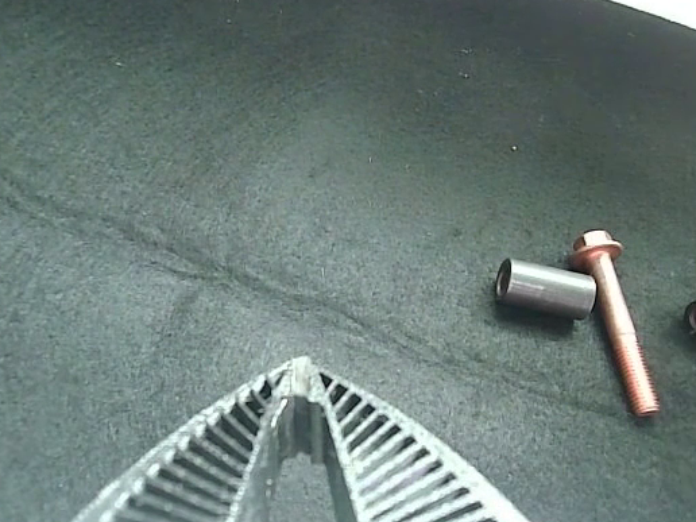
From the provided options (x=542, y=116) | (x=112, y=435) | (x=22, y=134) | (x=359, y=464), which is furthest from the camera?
(x=542, y=116)

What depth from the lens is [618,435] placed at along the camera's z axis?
0.662 ft

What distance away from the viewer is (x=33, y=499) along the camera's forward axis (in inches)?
6.22

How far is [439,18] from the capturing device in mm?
311

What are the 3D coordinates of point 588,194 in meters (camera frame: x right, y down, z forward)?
(0.104, -0.028, 0.264)

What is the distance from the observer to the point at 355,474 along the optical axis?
0.092 m

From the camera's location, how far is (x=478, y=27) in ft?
1.030

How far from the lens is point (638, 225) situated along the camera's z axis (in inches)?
10.23

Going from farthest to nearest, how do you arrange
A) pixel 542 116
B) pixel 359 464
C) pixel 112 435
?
1. pixel 542 116
2. pixel 112 435
3. pixel 359 464

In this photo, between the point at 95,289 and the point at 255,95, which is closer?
the point at 95,289

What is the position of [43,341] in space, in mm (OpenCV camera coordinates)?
(-89, 24, 181)

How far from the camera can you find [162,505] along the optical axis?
0.084 meters

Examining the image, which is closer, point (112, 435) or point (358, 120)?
point (112, 435)

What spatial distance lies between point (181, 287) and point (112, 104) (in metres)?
0.085

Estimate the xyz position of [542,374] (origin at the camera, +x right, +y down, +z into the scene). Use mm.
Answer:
(67, 39, 209)

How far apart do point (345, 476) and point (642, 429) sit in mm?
153

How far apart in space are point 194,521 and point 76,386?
0.356 feet

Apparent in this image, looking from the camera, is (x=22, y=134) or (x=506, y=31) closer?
(x=22, y=134)

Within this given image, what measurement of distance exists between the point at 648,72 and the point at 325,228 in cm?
21.5

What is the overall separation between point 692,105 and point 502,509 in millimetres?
308

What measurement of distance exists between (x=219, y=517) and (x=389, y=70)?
23.4 cm

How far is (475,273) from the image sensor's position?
0.748ft

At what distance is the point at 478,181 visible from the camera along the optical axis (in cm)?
25.5
